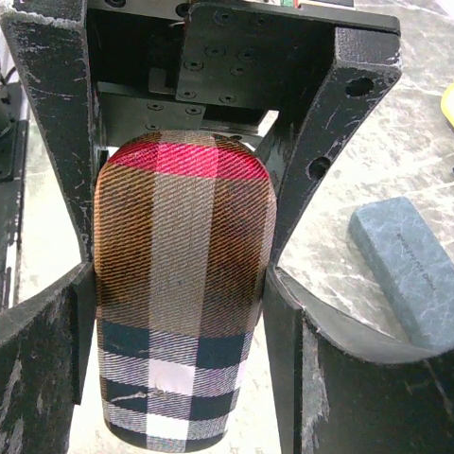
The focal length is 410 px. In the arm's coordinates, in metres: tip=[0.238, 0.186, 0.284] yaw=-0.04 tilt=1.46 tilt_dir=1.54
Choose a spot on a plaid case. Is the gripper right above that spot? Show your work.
Plaid case: at (185, 202)
Going straight down, the gripper lands at: (184, 276)
Gap right in the image ≈ 0.004 m
Gap up in the image ≈ 0.008 m
Image right, in the arm's axes = (cos(yaw), sin(yaw)) = (cos(-0.04), sin(-0.04)) = (0.999, -0.040)
Image up, in the arm's axes = (-sin(yaw), cos(yaw)) = (0.040, 0.999)
Move = gap right × image right + gap up × image up = 0.004 × (0.999, -0.040) + 0.008 × (0.040, 0.999) = (0.004, 0.008) m
New position = tip + move = (0.238, 0.186) + (0.004, 0.008) = (0.242, 0.194) m
Length of the move = √(0.004² + 0.008²) = 0.009 m
Lined up (within 0.02 m)? 0.009 < 0.02, so yes
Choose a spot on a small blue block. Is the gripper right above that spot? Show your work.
Small blue block: at (442, 314)
Going straight down, the gripper lands at: (184, 276)
Gap right in the image ≈ 0.216 m
Gap up in the image ≈ 0.076 m (measured in the arm's xy plane; from this camera angle, the point appears below the landing spot)
Image right, in the arm's axes = (cos(yaw), sin(yaw)) = (cos(-0.04), sin(-0.04)) = (0.999, -0.040)
Image up, in the arm's axes = (-sin(yaw), cos(yaw)) = (0.040, 0.999)
Move = gap right × image right + gap up × image up = 0.216 × (0.999, -0.040) + 0.076 × (0.040, 0.999) = (0.219, 0.067) m
New position = tip + move = (0.238, 0.186) + (0.219, 0.067) = (0.457, 0.253) m
Length of the move = √(0.219² + 0.067²) = 0.229 m
Lined up (within 0.02 m)? 0.229 ≥ 0.02, so no
